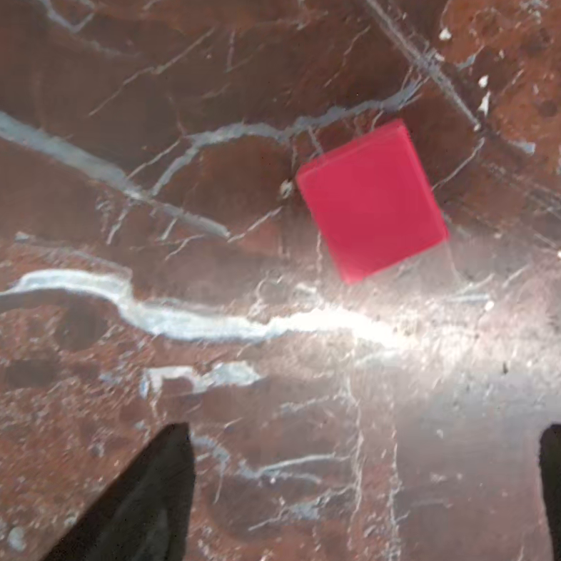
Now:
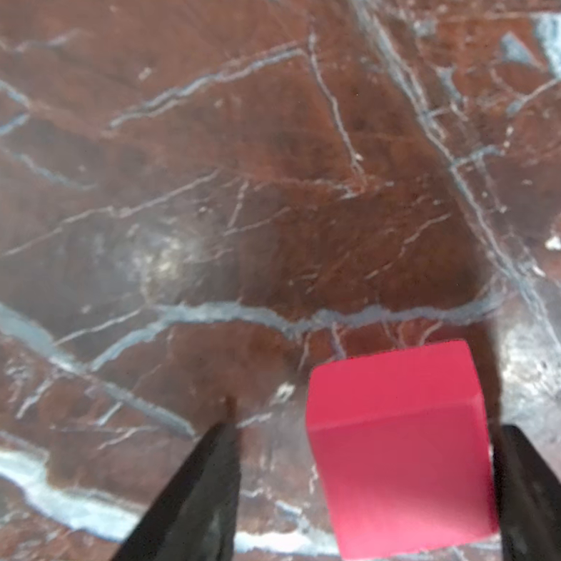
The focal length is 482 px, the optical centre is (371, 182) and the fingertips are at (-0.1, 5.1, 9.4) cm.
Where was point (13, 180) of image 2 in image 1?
[88, 60]
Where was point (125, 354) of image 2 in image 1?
[174, 178]
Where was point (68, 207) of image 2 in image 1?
[124, 72]
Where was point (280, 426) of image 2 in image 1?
[287, 218]
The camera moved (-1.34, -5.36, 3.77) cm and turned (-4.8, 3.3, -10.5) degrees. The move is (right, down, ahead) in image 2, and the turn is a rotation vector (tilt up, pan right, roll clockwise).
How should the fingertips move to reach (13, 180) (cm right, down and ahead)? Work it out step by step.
Same point in image 1: (88, 60)
Lens distortion: small
With the camera's turn undone = (88, 60) rotated by (4.8, -3.3, 10.5) degrees = (73, -45)
Parallax in y = -45 - 180 = -225 px
Pixels from centre = -45 - 182 = -227 px
Depth = (focal length · move down - pixels from centre · move ahead) / parallax = (482 · (-5.36) - (-227) · 3.77) / (-225) = (-2583.52 - (-855.79)) / (-225) = -1727.73 / (-225) = 7.7 cm
Right of the camera = (x - centre x) · depth / focal length = (13 - 371) · 7.7 / 482 = -5.7 cm
Down from the camera = (y - centre y) · depth / focal length = (180 - 182) · 7.7 / 482 = 0.0 cm
From the fingertips = (right, down, depth) - fingertips = (-5.7, 0.0, 7.7) - (-0.1, 5.1, 9.4) = (-5.6, -5.1, -1.7) cm
Between the fingers? no
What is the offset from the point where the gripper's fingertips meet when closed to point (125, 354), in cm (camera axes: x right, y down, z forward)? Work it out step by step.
Same point in image 1: (174, 178)
Lens distortion: small
With the camera's turn undone = (174, 178) rotated by (4.8, -3.3, 10.5) degrees = (147, 97)
Parallax in y = 97 - 354 = -257 px
Pixels from centre = 97 - 182 = -85 px
Depth = (focal length · move down - pixels from centre · move ahead) / parallax = (482 · (-5.36) - (-85) · 3.77) / (-257) = (-2583.52 - (-320.45)) / (-257) = -2263.07 / (-257) = 8.8 cm
Right of the camera ≈ -4.5 cm
Down from the camera ≈ 2.9 cm
From the fingertips = (right, down, depth) - fingertips = (-4.5, 2.9, 8.8) - (-0.1, 5.1, 9.4) = (-4.4, -2.2, -0.6) cm
Between the fingers? no
